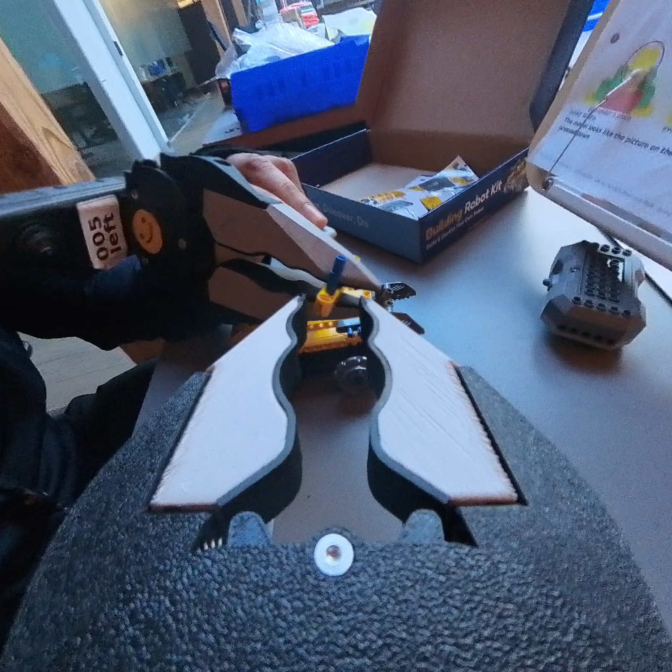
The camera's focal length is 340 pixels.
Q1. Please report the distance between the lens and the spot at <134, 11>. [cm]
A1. 488.2 cm

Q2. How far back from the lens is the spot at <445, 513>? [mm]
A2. 63 mm

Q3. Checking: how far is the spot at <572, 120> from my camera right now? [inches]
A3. 12.6 in

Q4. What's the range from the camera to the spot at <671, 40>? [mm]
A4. 250 mm

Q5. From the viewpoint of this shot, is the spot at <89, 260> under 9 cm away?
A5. nope

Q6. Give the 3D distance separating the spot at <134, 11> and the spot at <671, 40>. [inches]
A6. 280.0 in

